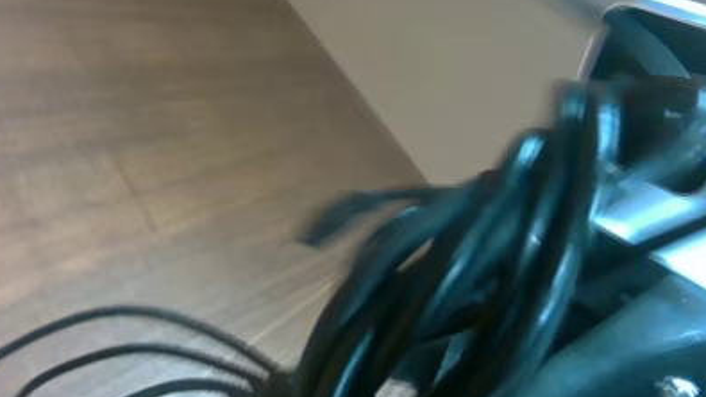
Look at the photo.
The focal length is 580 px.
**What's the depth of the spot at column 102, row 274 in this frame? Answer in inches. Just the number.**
18.0

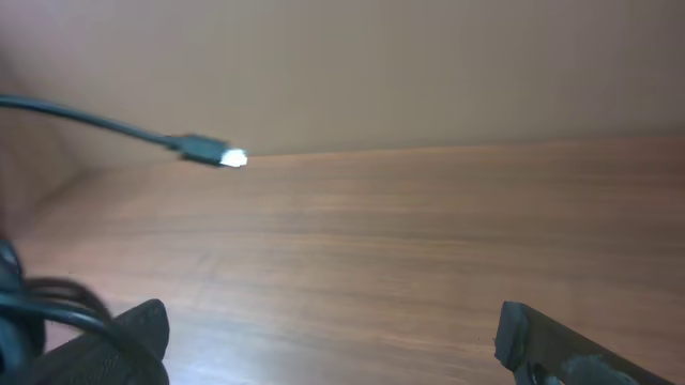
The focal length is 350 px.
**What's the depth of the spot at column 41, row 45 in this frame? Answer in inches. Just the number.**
29.2

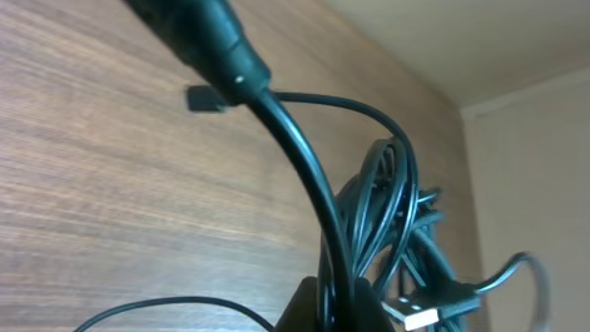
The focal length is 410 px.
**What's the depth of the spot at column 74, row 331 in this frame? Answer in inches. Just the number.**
12.3

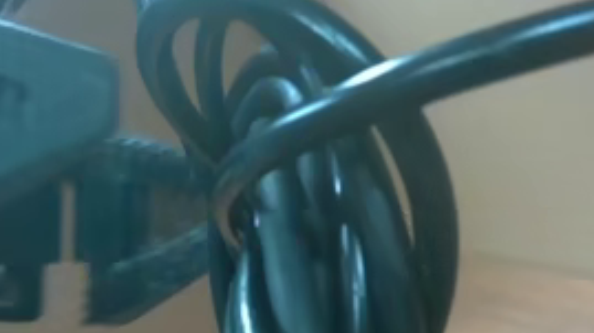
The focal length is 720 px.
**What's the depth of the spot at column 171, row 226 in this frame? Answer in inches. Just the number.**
9.0

